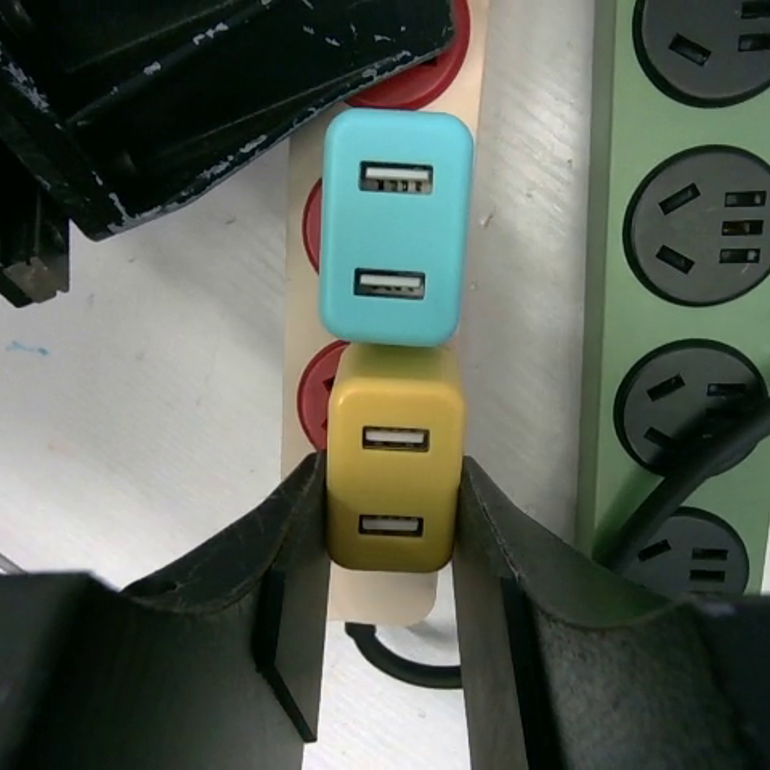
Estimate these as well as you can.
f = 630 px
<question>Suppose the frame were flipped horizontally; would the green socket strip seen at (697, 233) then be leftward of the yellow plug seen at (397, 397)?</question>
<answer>Yes.</answer>
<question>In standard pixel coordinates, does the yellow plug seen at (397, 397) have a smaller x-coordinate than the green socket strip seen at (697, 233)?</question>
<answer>Yes.</answer>
